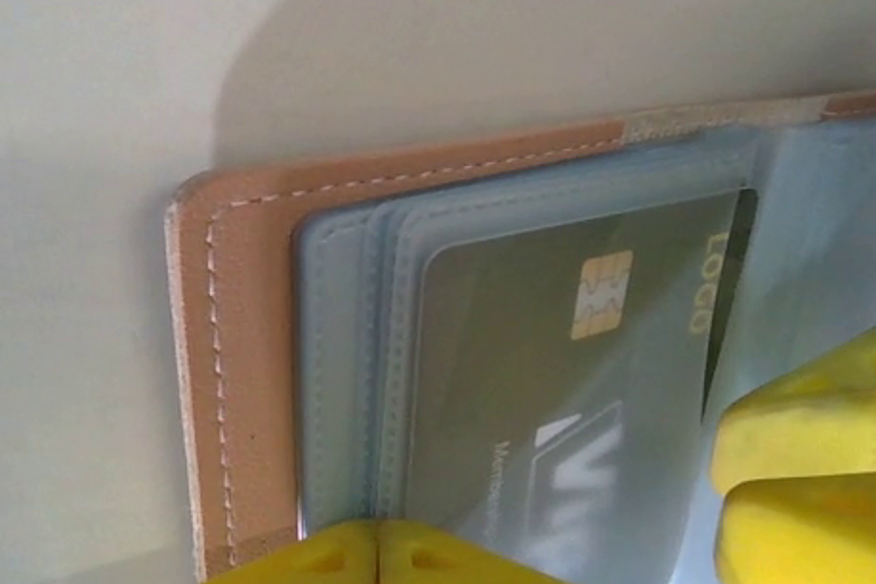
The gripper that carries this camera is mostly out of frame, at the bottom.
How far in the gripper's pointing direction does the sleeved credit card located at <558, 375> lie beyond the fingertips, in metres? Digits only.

0.015

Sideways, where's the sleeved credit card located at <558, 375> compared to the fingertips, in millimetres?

24 right

